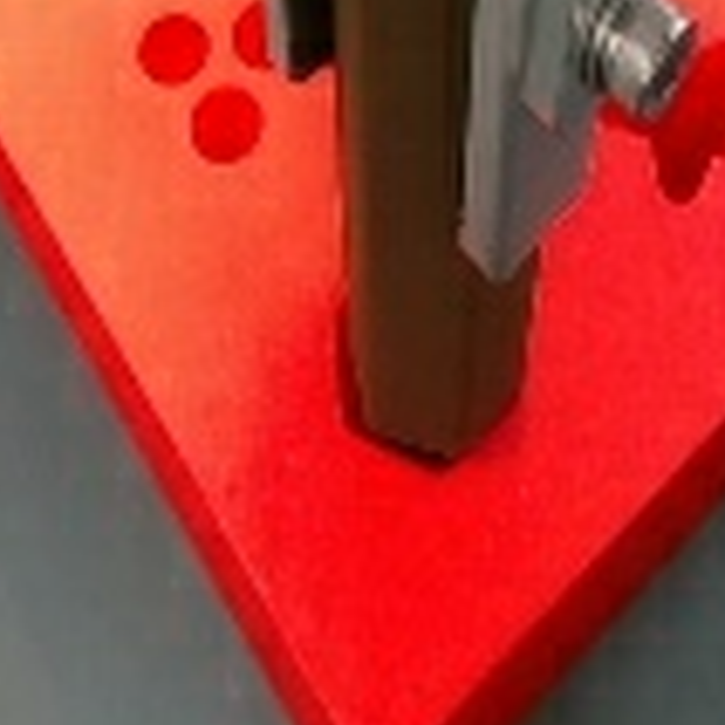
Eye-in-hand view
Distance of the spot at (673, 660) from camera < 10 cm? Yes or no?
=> No
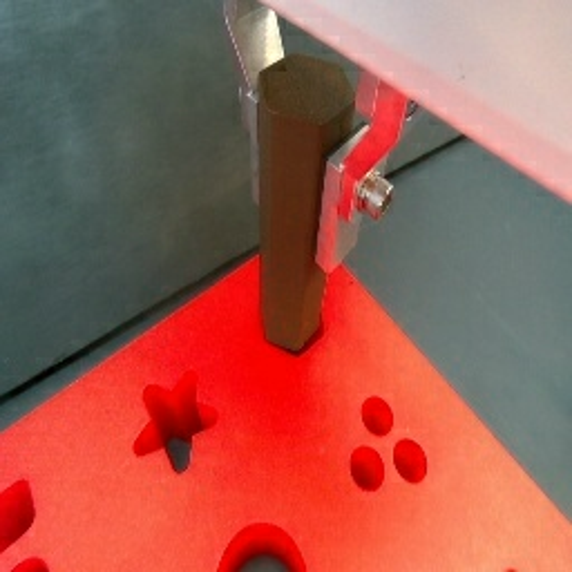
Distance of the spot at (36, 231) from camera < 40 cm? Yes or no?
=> Yes
